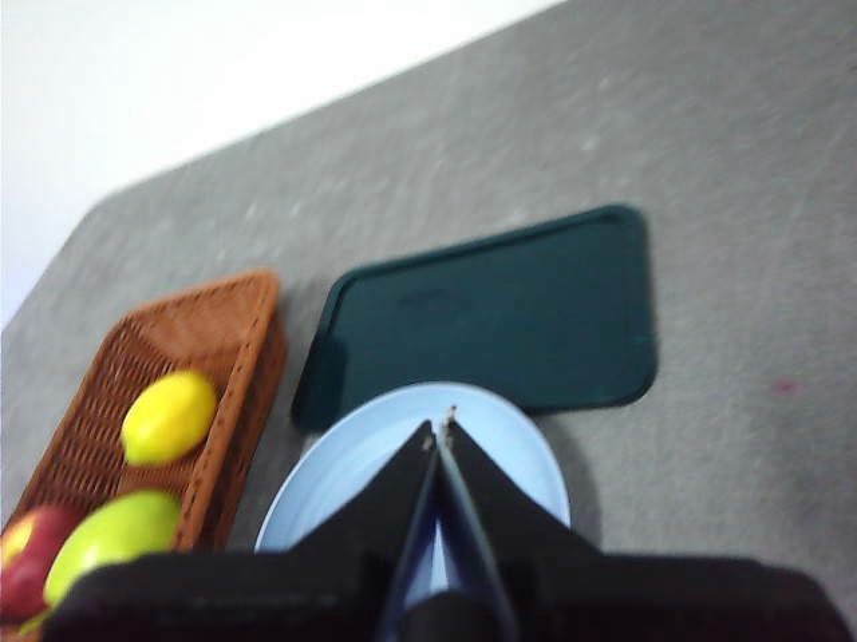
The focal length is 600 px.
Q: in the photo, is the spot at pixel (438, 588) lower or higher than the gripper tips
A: lower
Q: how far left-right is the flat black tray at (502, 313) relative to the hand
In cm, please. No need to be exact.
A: 4 centimetres right
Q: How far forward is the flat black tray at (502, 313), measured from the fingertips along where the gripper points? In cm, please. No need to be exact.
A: 29 centimetres
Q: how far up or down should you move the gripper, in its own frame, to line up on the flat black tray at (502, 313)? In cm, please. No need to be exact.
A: 8 centimetres down
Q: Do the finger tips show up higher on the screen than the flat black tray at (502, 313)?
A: no
